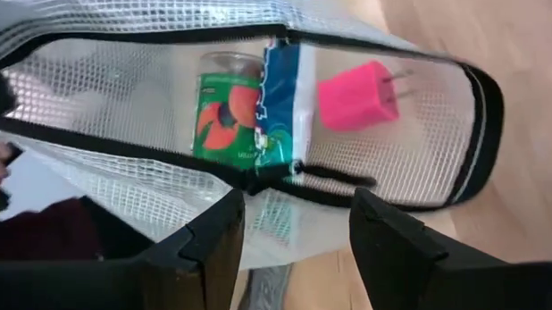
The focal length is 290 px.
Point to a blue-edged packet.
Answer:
[278, 99]

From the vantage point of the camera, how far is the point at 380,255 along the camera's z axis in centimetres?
7.9

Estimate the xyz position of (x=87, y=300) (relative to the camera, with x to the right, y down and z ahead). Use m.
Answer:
(-0.024, 0.019, 0.037)

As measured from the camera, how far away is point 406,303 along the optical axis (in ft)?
0.219

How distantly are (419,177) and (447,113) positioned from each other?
1.82 inches

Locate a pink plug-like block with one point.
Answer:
[356,95]

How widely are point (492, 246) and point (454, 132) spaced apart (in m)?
0.072

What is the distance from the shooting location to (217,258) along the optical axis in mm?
67

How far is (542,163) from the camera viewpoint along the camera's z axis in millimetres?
157

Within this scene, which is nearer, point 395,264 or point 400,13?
point 395,264

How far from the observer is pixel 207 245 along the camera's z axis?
0.064 m

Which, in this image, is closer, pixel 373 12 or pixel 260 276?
pixel 373 12

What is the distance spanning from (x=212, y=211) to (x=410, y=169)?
0.170 m

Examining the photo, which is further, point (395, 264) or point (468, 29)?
point (468, 29)

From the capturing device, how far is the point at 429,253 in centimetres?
6.1

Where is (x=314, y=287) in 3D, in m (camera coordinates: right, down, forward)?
(0.035, 0.119, 0.262)

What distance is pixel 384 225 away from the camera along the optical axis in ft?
0.251

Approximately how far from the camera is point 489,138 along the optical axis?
176mm

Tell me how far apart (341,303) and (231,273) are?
194 millimetres
